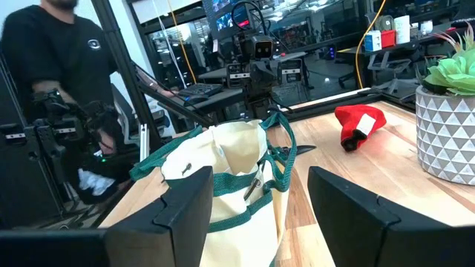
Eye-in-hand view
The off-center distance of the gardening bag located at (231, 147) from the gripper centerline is 28 millimetres to the left.
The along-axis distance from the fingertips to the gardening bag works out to 266 millimetres.
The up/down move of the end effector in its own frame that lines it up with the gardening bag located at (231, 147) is 105 millimetres down.
